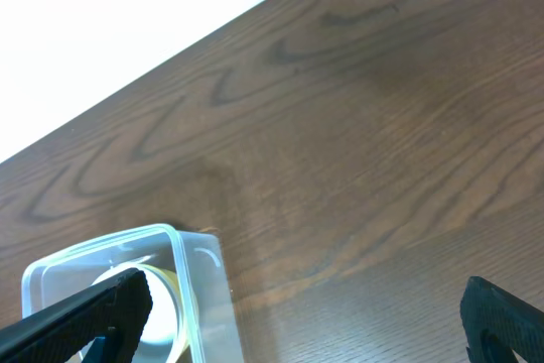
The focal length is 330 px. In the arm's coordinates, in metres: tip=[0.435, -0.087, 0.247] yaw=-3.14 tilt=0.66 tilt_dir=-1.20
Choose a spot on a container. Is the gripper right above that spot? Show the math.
Container: at (175, 255)
Going straight down, the gripper lands at: (370, 258)
Error right in the image ≈ -0.160 m
Error up in the image ≈ 0.003 m
Image right, in the arm's axes = (cos(yaw), sin(yaw)) = (cos(-3.14), sin(-3.14)) = (-1.000, -0.002)
Image up, in the arm's axes = (-sin(yaw), cos(yaw)) = (0.002, -1.000)
Move = error right · image right + error up · image up = -0.160 · (-1.000, -0.002) + 0.003 · (0.002, -1.000) = (0.160, -0.003) m
Goal = tip + move = (0.435, -0.087) + (0.160, -0.003) = (0.595, -0.090) m
Distance to move = √(0.160² + (-0.003)²) = 0.160 m
Lined up (within 0.02 m)? 0.160 ≥ 0.02, so no
